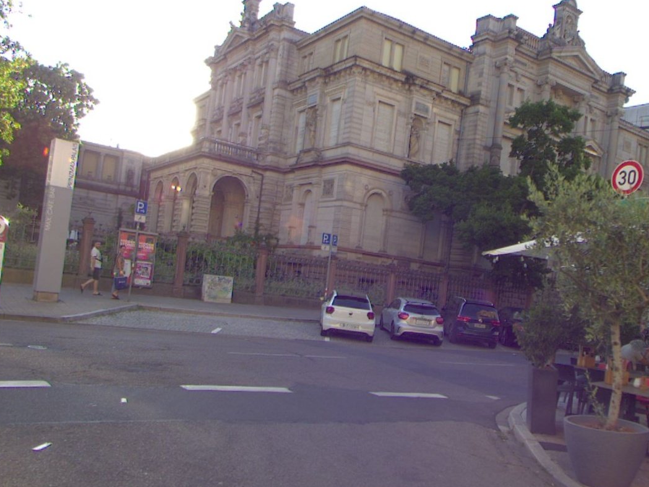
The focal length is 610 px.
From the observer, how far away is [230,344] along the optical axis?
47.7ft

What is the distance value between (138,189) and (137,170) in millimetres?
2017

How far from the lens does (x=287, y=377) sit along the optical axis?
9.93 metres

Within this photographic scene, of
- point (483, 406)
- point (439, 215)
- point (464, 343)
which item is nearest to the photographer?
point (483, 406)

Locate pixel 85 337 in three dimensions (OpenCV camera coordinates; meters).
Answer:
(-4.84, 1.85, 12.64)

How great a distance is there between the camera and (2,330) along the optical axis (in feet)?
40.4

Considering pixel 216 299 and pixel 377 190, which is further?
pixel 377 190

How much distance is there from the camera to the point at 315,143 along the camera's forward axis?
38.1m

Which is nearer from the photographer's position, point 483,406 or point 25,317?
point 483,406

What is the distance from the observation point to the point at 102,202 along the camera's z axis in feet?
226

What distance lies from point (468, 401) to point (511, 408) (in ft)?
2.68

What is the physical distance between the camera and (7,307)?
1604 cm

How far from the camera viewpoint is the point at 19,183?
210ft

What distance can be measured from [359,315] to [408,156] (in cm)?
1984

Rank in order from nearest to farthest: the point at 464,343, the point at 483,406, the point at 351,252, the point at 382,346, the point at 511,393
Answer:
the point at 483,406 < the point at 511,393 < the point at 382,346 < the point at 464,343 < the point at 351,252

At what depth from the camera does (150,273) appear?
75.6 ft

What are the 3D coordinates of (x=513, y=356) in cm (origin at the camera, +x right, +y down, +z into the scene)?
(677, 387, 2130)

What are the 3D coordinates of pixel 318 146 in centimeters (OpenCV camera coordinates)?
(-32, -564, 3771)

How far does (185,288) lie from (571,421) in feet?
58.5

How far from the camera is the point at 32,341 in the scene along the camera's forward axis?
10.9m

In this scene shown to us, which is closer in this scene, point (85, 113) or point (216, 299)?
point (216, 299)

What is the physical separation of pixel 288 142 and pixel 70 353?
107 feet

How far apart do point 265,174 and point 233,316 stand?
67.7 ft
